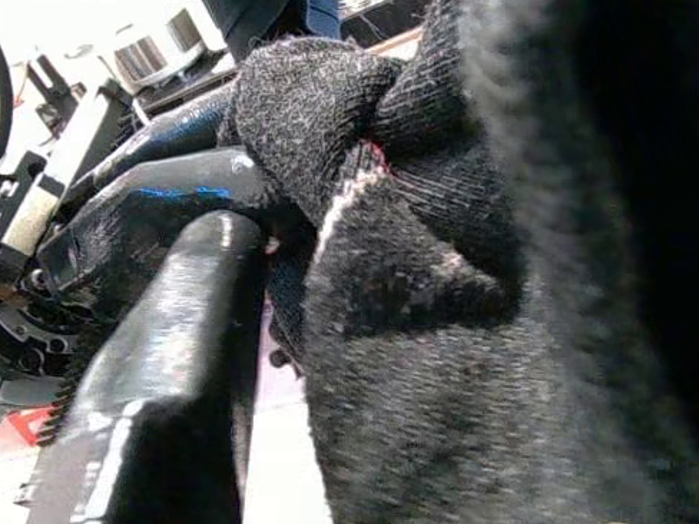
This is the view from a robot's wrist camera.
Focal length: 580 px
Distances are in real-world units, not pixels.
need distance point (440, 205) to point (212, 176)
Estimated: 1.4 in.
Is it the case that point (265, 172) is closer to the camera than point (5, 384)? Answer yes or no.
Yes
is point (383, 68) closer than 3.8 in to the camera
Answer yes or no.
Yes
Estimate the camera's range to point (440, 205).
It's about 2.6 in away.
How far off is point (265, 172) from point (383, 68)?
My estimate is 0.8 in.
What's the distance to point (533, 131) from the camera position?
Depth: 2.6 in.
